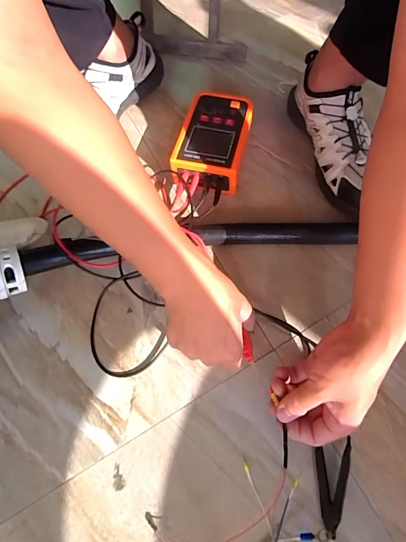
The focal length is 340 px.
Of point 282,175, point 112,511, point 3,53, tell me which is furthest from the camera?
point 282,175

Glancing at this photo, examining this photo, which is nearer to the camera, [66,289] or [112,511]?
[112,511]

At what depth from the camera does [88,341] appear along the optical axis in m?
0.446

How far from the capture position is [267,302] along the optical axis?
45.3 centimetres

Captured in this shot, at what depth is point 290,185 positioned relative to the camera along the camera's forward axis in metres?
0.524

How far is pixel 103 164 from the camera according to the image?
0.259m

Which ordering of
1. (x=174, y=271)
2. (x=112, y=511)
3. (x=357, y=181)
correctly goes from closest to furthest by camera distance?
(x=174, y=271) → (x=112, y=511) → (x=357, y=181)

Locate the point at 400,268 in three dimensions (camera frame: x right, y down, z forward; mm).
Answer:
(170, -3, 278)

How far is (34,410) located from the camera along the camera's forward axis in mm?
424

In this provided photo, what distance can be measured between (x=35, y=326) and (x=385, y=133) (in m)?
0.458

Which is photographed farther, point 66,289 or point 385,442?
point 66,289

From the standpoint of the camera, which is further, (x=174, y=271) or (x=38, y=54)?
(x=174, y=271)

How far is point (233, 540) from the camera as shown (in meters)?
0.363

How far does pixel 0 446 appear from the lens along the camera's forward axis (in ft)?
1.353

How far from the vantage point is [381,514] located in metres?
0.360

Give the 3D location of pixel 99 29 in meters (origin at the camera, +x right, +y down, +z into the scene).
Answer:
(-0.140, -0.334, 0.439)

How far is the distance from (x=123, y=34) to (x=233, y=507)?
2.042ft

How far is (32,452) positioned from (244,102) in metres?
0.537

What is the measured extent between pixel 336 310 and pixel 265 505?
225 mm

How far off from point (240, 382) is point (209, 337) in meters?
0.099

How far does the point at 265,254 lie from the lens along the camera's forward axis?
48.8cm

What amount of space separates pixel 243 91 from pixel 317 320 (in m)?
0.453

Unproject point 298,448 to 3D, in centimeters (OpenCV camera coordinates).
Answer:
(10.7, 18.9, 38.7)
